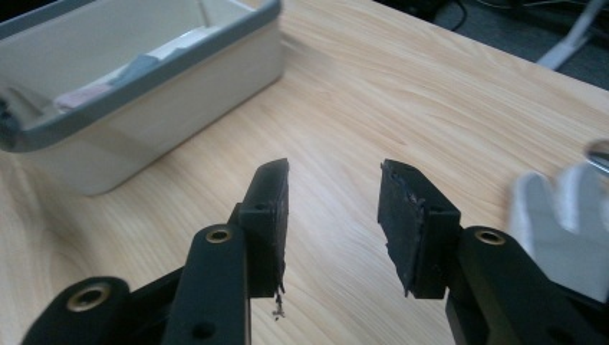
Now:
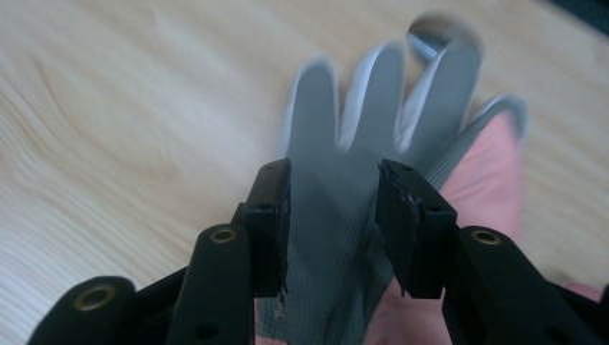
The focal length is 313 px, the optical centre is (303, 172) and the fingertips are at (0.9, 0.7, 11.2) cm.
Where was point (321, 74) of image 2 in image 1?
[537, 181]
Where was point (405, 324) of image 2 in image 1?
out of view
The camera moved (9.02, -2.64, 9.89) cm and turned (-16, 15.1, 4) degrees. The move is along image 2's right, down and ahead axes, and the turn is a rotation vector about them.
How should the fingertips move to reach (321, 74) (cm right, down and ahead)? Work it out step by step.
Same point in image 1: (537, 181)
Lens distortion: small
Without the rotation = (537, 181) rotated by (16, -15.1, -4) degrees = (430, 84)
Shift in x = 430 - 321 = 109 px
Pixels from centre = 430 - 303 = 127 px
Depth = (focal length * move right - pixels from centre * move ahead) / shift = (313 * 9.02 - 127 * 9.89) / 109 = (2823.26 - 1256.03) / 109 = 1567.23 / 109 = 14.4 cm
Right of the camera = (x - centre x) * depth / focal length = (321 - 303) * 14.4 / 313 = 0.8 cm
Down from the camera = (y - centre y) * depth / focal length = (74 - 172) * 14.4 / 313 = -4.5 cm
Offset = (right, down, depth) - fingertips = (0.8, -4.5, 14.4) - (0.9, 0.7, 11.2) = (-0.1, -5.2, 3.2) cm
Would the fingertips close on that exact spot? no
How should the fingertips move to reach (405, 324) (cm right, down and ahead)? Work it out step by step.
Same point in image 1: out of view, so can't triangulate
Depth: about 12.2 cm
Right of the camera = (x - centre x) * depth / focal length = (405 - 303) * 12.2 / 313 = 4.0 cm
Down from the camera = (y - centre y) * depth / focal length = (324 - 172) * 12.2 / 313 = 5.9 cm
Offset = (right, down, depth) - fingertips = (4.0, 5.9, 12.2) - (0.9, 0.7, 11.2) = (3.1, 5.2, 1.0) cm
Would the fingertips close on that exact spot? no
